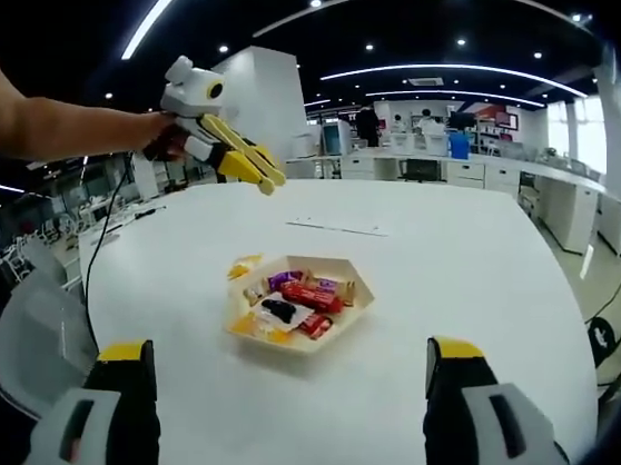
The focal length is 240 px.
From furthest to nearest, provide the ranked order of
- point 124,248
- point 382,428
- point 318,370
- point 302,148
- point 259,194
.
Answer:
point 302,148
point 259,194
point 124,248
point 318,370
point 382,428

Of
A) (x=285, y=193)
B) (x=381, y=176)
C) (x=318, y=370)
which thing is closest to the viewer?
(x=318, y=370)

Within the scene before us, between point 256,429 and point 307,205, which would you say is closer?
point 256,429

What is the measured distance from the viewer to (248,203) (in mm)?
1000

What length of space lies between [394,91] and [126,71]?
638.3 cm

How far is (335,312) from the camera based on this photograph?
0.297 metres

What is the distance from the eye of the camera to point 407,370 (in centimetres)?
20.9

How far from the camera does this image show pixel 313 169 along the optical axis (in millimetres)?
3436

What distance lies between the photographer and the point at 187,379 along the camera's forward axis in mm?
214

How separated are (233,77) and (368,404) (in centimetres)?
377.9

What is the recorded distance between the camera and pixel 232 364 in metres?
0.242

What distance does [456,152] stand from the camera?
1.948 m

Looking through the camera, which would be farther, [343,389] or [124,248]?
[124,248]

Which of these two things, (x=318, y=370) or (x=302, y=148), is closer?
(x=318, y=370)

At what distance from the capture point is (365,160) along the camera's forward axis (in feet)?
7.744

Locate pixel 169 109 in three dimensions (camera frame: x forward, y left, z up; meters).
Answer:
(0.228, 0.174, 0.159)

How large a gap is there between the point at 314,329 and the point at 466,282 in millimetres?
268

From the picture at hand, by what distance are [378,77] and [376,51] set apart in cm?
169.3

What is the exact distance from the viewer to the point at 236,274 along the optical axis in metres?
0.424

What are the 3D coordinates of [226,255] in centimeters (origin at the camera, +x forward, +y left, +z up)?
(53.2, 20.0, -5.4)

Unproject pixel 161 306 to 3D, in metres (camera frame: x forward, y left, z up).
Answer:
(0.356, 0.273, -0.137)

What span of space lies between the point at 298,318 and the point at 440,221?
481mm

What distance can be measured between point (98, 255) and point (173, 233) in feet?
1.215
